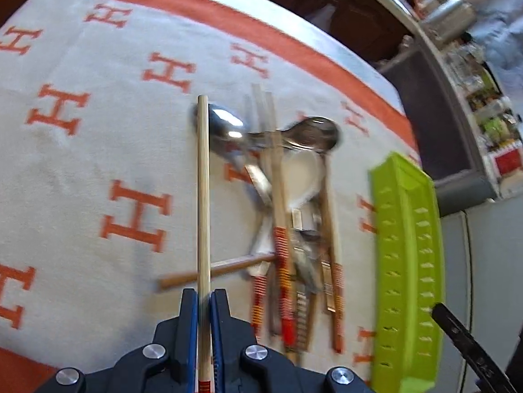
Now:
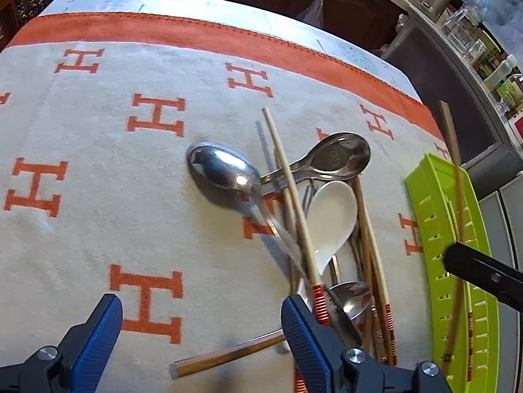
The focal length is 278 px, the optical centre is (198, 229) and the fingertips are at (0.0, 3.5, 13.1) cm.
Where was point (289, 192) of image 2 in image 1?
[265, 152]
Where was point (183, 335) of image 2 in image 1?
[165, 246]
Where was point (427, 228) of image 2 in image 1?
[383, 214]
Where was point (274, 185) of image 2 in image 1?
[255, 144]
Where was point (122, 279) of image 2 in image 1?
[121, 193]
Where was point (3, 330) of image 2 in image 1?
[6, 225]
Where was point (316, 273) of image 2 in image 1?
[280, 218]
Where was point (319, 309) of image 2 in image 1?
[279, 247]
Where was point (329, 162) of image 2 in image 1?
[303, 137]
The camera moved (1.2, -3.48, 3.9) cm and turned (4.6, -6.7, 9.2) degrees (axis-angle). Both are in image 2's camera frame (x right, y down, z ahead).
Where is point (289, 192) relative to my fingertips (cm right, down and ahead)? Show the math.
Match in image 1: (265, 152)
Lens distortion: too large to triangulate
Estimated depth ~ 19.4 cm
Right of the camera ~ 6.6 cm
Down from the camera ~ -2.7 cm
Offset = (right, down, depth) - fingertips = (6.6, -2.7, 19.4) - (0.0, 3.5, 13.1) = (6.6, -6.2, 6.3) cm
Is that point where the fingertips would close? no
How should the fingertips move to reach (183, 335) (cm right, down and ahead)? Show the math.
Match in image 1: (165, 246)
Lens distortion: too large to triangulate
Estimated depth ~ 16.2 cm
Right of the camera ~ -0.9 cm
Down from the camera ~ 6.6 cm
Offset = (right, down, depth) - fingertips = (-0.9, 6.6, 16.2) - (0.0, 3.5, 13.1) = (-0.9, 3.1, 3.1) cm
Is that point where the fingertips would close? no
